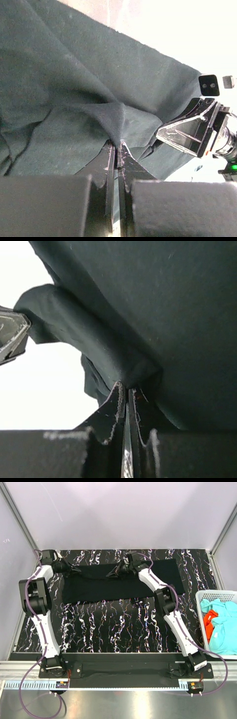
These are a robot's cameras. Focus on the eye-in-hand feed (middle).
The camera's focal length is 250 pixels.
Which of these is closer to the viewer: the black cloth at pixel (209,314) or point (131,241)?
the black cloth at pixel (209,314)
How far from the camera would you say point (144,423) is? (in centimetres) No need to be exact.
approx. 8 cm
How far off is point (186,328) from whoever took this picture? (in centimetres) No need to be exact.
approx. 12 cm
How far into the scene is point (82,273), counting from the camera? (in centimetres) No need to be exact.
approx. 22 cm
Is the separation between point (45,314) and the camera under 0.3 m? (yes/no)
yes
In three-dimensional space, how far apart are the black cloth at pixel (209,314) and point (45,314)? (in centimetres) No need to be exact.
approx. 18 cm
